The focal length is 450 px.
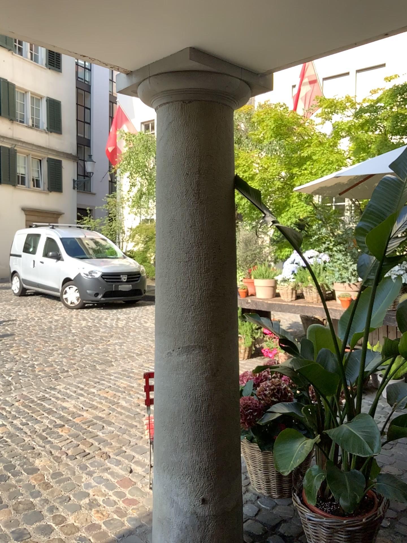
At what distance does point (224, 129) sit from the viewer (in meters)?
1.90

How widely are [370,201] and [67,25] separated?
4.37 feet

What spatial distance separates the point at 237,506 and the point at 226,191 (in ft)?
4.54

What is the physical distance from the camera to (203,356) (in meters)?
1.88

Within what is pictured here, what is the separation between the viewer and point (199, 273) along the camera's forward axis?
187 centimetres

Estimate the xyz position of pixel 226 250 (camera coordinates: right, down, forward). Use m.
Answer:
(0.10, -0.08, 1.92)

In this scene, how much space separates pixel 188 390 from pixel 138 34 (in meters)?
1.36

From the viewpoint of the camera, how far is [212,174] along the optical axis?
73.8 inches

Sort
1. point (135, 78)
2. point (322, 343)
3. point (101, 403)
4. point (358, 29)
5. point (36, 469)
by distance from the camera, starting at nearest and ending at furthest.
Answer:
point (358, 29) < point (135, 78) < point (322, 343) < point (36, 469) < point (101, 403)

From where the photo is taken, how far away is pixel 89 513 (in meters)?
2.48

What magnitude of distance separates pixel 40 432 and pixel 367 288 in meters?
2.72

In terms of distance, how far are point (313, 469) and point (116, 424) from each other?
6.53 feet

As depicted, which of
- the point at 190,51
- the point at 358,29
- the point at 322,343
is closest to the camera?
the point at 358,29

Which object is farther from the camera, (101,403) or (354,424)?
(101,403)

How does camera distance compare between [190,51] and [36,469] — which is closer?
[190,51]

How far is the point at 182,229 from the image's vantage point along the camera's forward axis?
186cm

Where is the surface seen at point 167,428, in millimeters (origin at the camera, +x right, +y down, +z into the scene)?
(-157, 675, 1935)

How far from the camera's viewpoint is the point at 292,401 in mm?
2367

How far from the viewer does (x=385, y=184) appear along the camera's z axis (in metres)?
1.92

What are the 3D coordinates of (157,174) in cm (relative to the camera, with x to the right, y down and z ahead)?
(-20, -41, 194)

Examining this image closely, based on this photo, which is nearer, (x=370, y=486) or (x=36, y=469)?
(x=370, y=486)

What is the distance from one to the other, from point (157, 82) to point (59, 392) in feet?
11.2

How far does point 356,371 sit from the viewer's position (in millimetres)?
2037
